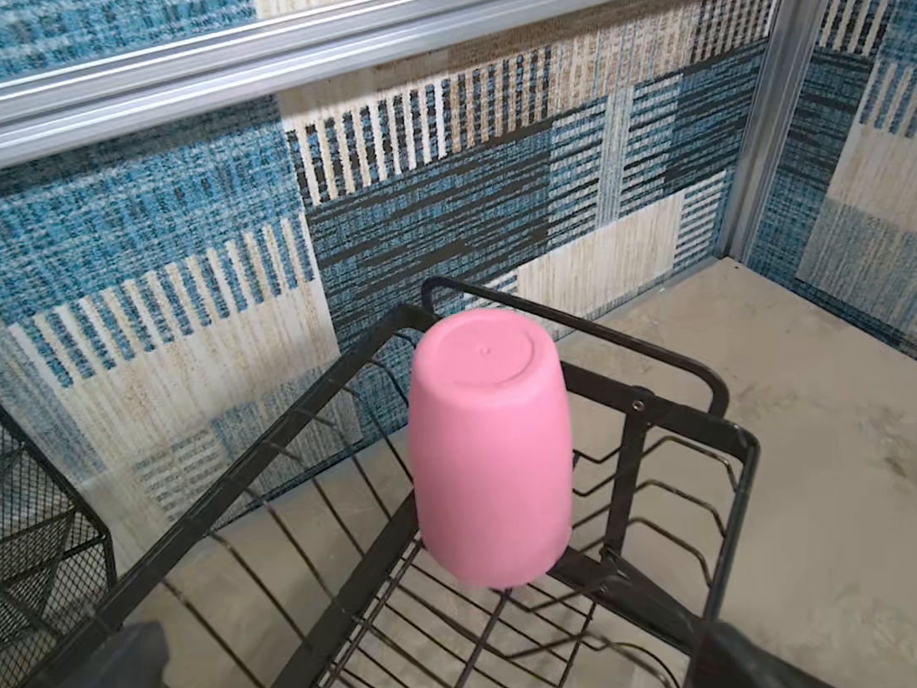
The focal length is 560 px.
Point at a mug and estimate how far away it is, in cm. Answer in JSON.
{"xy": [489, 401], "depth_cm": 20.7}
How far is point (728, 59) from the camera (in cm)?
60.9
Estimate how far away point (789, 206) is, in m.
0.707
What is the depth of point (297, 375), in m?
0.514
